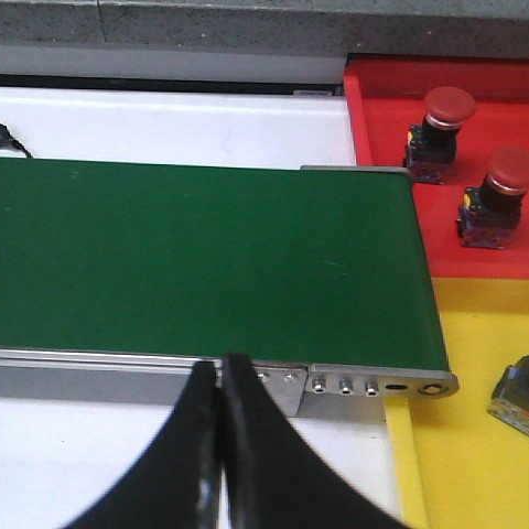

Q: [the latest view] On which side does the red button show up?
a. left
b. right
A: b.
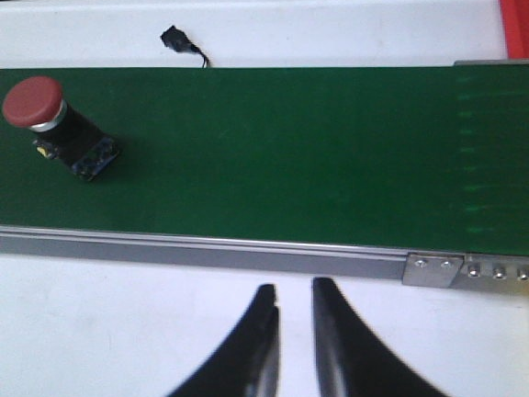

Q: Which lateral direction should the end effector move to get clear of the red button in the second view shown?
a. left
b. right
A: b.
